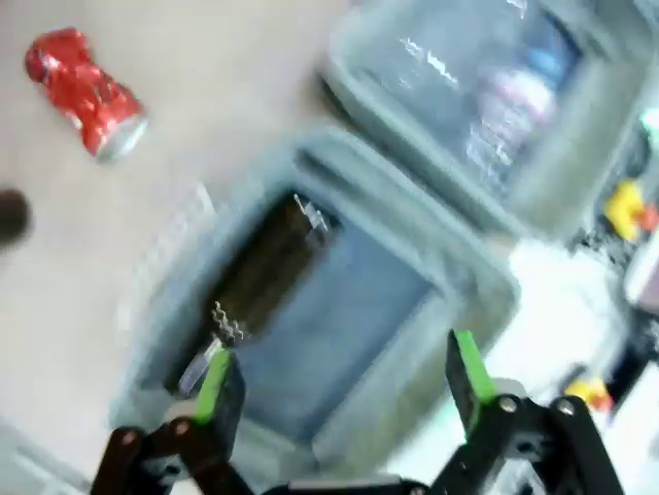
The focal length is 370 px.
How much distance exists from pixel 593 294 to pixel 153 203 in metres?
0.699

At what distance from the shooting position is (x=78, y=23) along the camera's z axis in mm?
227

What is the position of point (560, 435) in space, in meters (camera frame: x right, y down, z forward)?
(0.062, 0.049, 0.079)

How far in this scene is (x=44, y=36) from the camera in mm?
185

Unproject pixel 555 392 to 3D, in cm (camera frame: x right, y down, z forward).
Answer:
(43.0, 26.5, 58.9)

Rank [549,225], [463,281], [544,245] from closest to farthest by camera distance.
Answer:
1. [544,245]
2. [549,225]
3. [463,281]

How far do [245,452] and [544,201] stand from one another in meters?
0.355

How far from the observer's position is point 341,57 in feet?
0.657

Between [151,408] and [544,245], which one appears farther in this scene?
[151,408]

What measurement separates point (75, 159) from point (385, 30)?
0.864ft

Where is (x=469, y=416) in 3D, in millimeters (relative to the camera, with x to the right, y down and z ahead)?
(44, 52, 106)

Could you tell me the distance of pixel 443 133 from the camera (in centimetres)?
26.9

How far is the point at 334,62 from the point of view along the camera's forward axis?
200mm

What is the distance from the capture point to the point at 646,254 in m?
0.536

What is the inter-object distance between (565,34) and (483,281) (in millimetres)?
297

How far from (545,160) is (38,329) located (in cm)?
50.2

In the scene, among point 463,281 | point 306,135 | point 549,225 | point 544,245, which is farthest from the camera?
point 463,281

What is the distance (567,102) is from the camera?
0.309 m

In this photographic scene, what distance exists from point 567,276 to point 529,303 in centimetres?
9.4

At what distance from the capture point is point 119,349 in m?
0.292

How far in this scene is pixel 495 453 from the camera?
0.076m

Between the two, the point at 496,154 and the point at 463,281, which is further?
the point at 463,281
